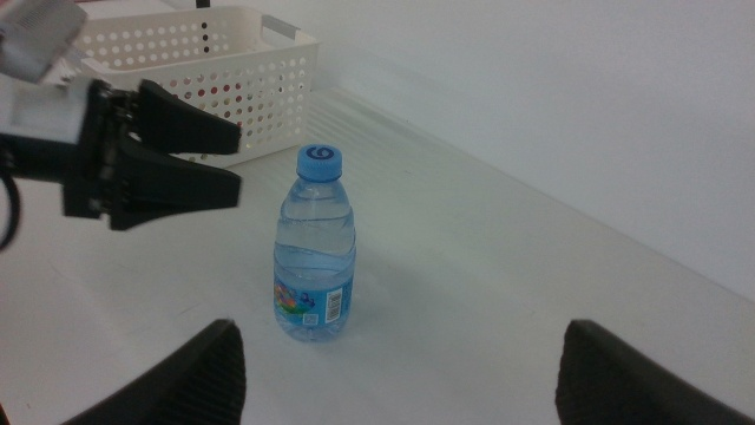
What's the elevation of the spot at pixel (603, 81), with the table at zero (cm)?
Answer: Approx. 16.0 cm.
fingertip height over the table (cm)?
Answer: Approx. 25.1 cm.
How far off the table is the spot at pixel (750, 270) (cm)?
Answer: Approx. 2.9 cm.
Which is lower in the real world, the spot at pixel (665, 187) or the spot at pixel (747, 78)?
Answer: The spot at pixel (665, 187).
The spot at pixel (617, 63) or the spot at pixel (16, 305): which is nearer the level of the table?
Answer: The spot at pixel (16, 305).
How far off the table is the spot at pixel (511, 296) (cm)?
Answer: Approx. 0.0 cm.
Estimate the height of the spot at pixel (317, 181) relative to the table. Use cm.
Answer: Approx. 15.3 cm.
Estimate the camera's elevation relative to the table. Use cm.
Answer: Approx. 34.1 cm.
